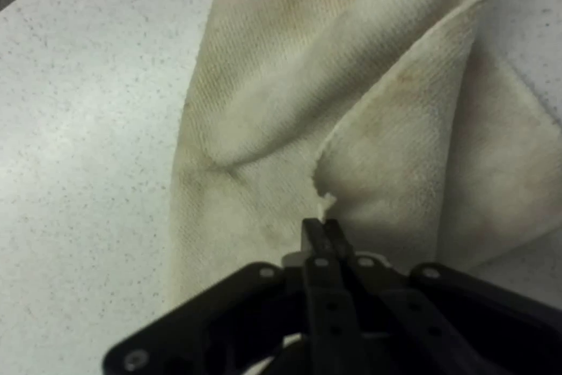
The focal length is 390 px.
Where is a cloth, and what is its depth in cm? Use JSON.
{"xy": [362, 121], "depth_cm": 16.0}
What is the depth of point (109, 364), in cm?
8.3
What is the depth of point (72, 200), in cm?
25.4
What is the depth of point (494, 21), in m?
0.17
